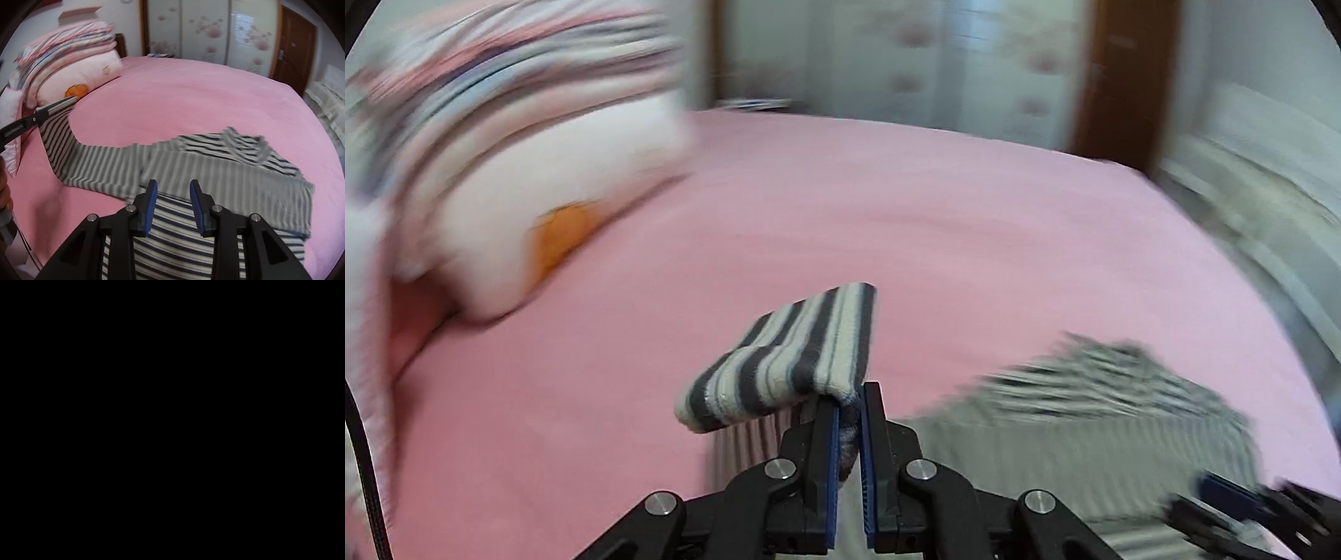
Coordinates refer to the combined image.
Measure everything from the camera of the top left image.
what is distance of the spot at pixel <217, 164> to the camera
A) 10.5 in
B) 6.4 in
A)
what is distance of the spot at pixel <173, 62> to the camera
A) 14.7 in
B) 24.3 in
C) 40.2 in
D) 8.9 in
C)
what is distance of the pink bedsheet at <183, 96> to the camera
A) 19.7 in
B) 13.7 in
A)
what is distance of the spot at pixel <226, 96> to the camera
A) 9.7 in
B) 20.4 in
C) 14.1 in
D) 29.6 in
B)
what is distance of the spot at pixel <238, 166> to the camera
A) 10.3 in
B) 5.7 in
A)
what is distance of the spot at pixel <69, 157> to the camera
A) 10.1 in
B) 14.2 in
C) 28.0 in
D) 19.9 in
A)
